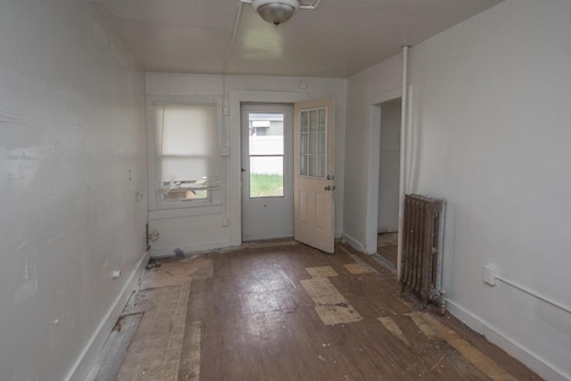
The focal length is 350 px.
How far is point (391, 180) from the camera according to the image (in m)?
5.60

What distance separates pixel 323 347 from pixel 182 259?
2.64m

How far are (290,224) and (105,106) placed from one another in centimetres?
329

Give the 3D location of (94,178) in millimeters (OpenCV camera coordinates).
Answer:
(-1295, -74, 2475)

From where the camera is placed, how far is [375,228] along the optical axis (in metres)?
4.56

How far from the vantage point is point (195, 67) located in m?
4.35

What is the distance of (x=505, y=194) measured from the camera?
7.84 feet

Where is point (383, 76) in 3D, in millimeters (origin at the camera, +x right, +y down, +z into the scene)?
(1120, -1284, 4004)

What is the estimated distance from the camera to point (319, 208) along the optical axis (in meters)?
4.78

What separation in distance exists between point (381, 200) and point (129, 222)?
3.70m

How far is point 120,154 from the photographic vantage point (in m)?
3.19

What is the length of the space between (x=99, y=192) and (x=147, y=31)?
1427 mm

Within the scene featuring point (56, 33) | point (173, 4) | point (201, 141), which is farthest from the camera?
point (201, 141)

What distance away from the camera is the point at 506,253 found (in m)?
2.38

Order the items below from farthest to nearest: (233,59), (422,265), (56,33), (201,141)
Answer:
1. (201,141)
2. (233,59)
3. (422,265)
4. (56,33)

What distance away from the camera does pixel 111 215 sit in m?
2.88

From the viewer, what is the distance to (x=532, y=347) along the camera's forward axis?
2166mm

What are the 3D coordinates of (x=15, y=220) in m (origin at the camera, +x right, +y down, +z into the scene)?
(-1.11, 0.13, 1.50)

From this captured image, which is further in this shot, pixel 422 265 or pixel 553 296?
pixel 422 265

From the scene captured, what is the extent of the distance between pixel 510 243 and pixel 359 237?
2462 mm

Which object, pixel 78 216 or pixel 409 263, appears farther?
pixel 409 263

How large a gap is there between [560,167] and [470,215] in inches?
31.9

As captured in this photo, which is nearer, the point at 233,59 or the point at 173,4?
the point at 173,4
